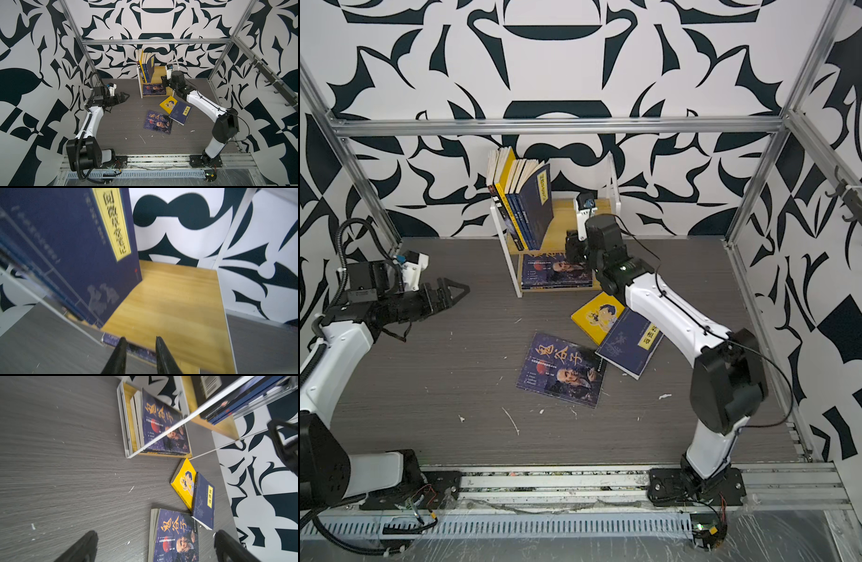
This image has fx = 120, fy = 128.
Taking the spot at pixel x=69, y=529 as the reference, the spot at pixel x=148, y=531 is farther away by 0.103 m.
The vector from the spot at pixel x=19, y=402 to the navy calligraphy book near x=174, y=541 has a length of 0.457 m.
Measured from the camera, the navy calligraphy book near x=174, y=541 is 0.361 m away.
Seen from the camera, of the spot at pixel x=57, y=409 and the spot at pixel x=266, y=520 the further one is the spot at pixel x=266, y=520.
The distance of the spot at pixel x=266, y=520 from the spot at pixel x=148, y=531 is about 0.730 m.
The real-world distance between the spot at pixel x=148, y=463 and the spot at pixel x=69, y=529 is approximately 0.245 m.
